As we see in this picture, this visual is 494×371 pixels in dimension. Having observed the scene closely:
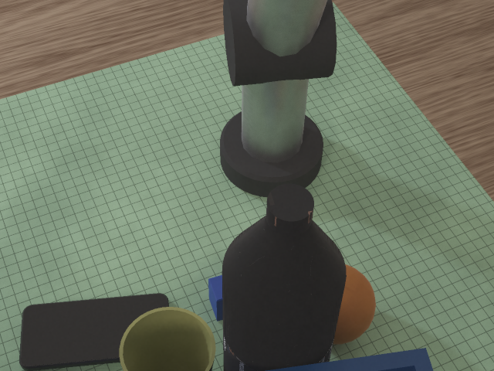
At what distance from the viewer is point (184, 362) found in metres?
0.755

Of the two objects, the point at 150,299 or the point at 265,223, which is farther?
the point at 150,299

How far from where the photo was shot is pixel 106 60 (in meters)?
2.106

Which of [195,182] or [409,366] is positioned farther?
[195,182]

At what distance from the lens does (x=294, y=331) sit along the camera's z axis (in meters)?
0.556

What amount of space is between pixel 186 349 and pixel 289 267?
243 millimetres

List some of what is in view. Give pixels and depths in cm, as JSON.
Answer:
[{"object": "bottle", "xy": [281, 287], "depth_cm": 53.6}]

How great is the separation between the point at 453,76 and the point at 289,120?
135.0 cm

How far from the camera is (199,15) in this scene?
2.224 m

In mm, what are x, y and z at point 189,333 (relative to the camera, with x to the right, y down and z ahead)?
(-51, 131, 718)

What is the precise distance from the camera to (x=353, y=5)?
2.260m

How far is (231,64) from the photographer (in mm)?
796

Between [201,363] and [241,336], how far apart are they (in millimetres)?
160

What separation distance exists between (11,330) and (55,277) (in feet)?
0.231

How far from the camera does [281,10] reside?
67.7 cm

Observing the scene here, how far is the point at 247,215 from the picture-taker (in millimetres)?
893

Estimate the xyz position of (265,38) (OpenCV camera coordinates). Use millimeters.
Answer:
(16, -133, 735)

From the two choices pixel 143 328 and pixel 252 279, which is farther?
pixel 143 328
